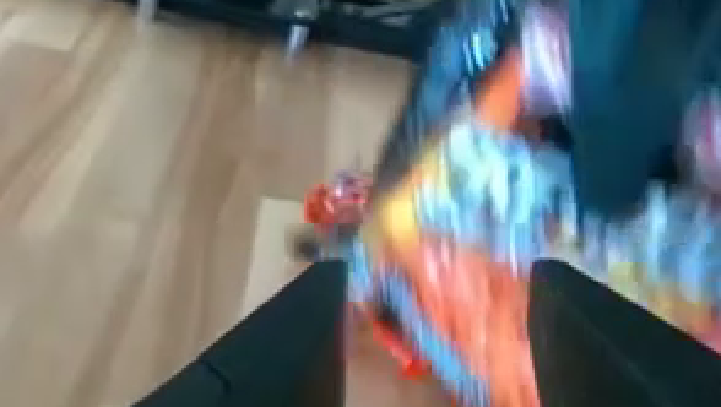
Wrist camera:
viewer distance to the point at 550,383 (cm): 9.7
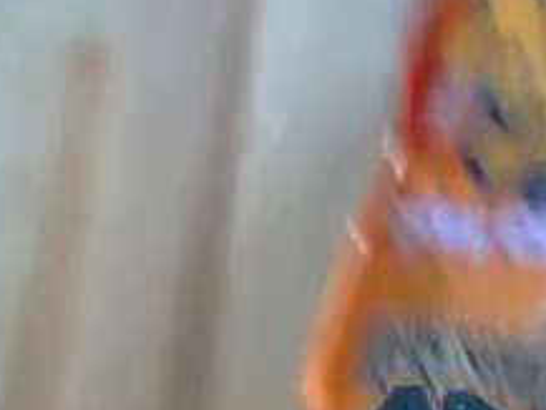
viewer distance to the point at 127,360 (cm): 20.9
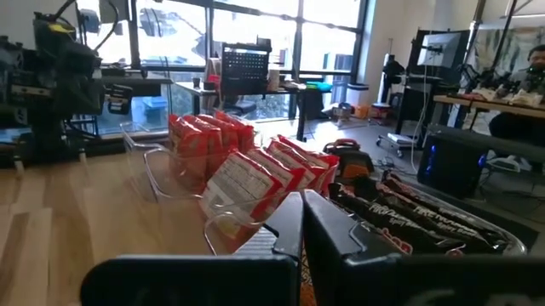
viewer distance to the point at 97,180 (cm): 53.3
